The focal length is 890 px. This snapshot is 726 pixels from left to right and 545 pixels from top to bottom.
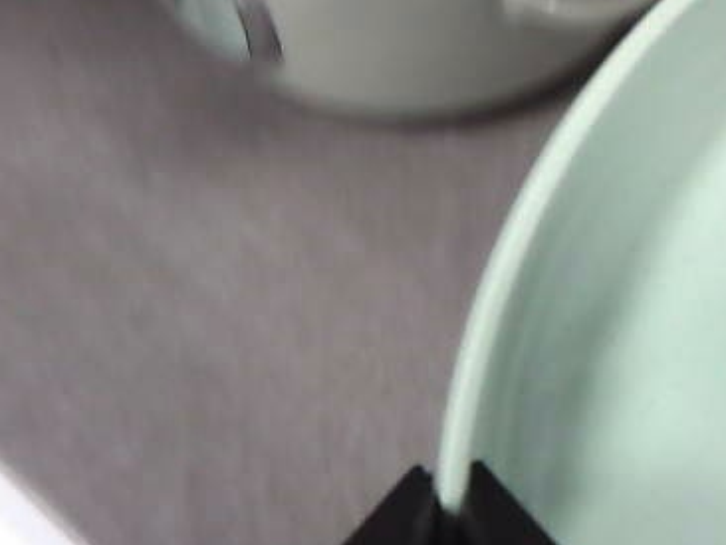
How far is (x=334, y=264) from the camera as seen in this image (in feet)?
1.35

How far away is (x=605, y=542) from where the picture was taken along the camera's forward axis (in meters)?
0.15

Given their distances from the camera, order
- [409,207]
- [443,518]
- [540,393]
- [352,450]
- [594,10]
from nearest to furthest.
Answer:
[443,518], [540,393], [594,10], [352,450], [409,207]

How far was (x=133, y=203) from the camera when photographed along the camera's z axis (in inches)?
17.14

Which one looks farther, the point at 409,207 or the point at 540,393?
the point at 409,207

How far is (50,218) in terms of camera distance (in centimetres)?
43.7

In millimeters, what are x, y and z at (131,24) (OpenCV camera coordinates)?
(-116, -125, 468)

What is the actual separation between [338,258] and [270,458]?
94 mm

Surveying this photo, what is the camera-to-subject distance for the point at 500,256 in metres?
0.12

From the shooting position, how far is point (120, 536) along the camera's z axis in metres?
0.39

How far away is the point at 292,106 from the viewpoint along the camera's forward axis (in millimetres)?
444

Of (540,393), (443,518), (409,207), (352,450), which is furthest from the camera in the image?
(409,207)

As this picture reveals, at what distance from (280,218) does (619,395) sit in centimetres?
29.1

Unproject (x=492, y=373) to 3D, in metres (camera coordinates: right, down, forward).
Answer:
(0.018, 0.014, 0.120)

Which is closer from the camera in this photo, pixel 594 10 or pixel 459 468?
pixel 459 468

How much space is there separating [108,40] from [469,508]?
0.41 m

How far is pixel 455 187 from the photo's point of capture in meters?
0.42

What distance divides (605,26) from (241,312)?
202mm

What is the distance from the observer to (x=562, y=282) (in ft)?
0.44

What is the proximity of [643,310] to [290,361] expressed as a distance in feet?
0.88

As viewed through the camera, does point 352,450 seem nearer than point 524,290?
No

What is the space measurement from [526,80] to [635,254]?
0.26m

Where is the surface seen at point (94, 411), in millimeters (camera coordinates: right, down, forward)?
(-116, 61, 404)
